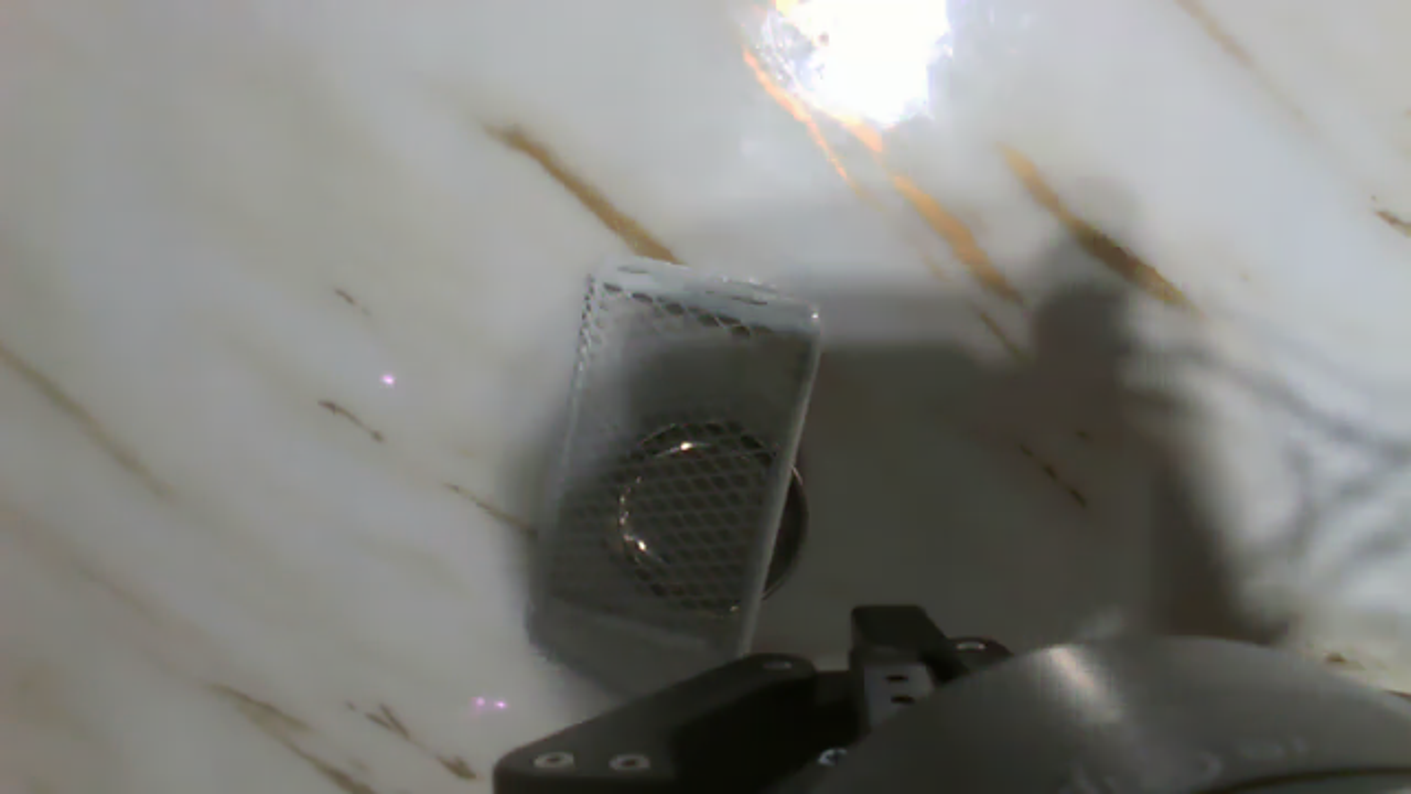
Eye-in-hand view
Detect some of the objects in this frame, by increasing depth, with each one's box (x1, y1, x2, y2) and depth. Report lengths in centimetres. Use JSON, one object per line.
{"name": "gray mesh metal basket", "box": [531, 260, 820, 690], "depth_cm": 30.0}
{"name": "silver metal ring", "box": [604, 419, 807, 618], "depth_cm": 30.1}

